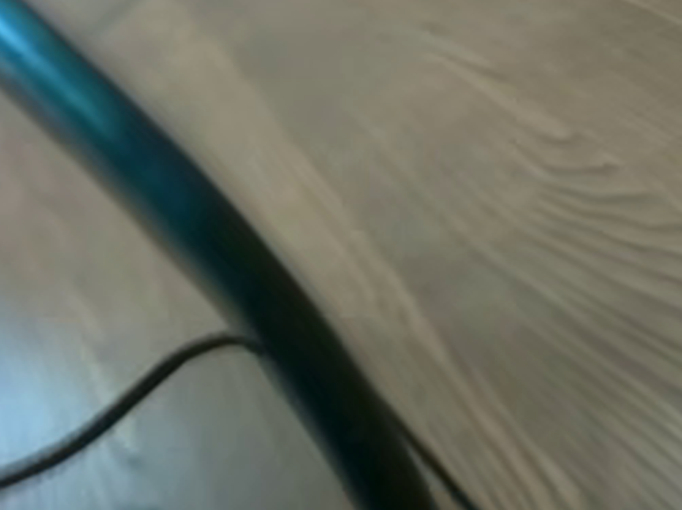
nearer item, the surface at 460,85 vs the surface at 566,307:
The surface at 566,307
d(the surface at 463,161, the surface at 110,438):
9.7 inches
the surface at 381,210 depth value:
20.0 inches
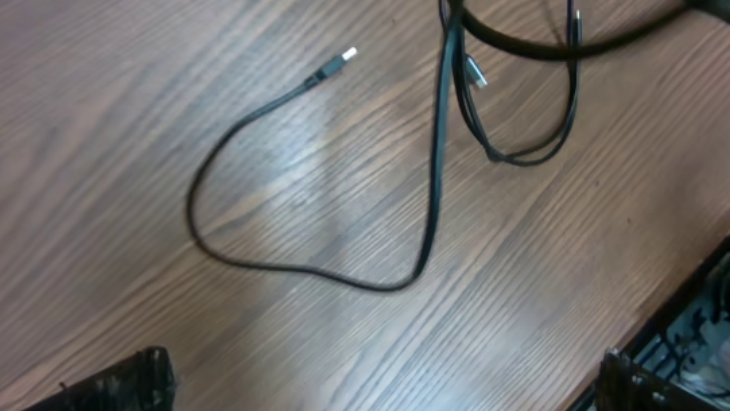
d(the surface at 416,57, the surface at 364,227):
6.1 inches
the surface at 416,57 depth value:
15.2 inches
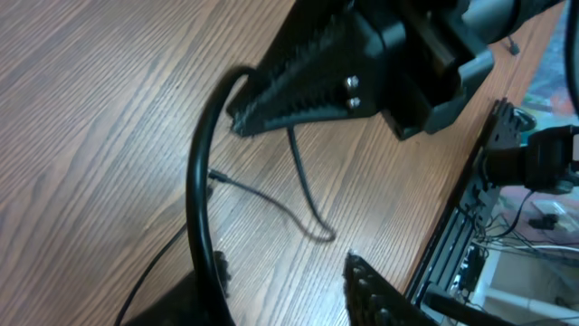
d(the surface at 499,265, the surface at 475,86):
77.3 inches
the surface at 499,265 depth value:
64.1 inches
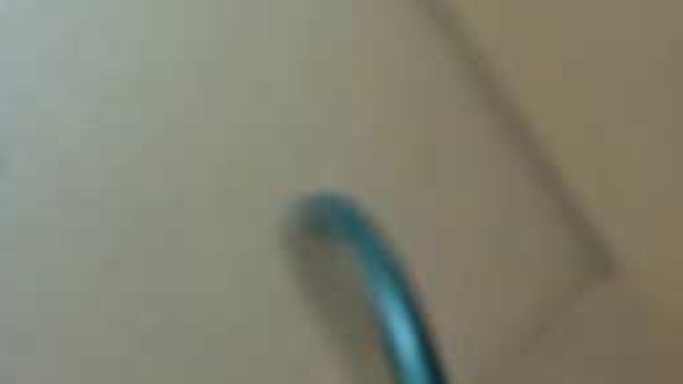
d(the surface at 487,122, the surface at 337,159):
7.7 inches
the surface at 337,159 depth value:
39.9 inches
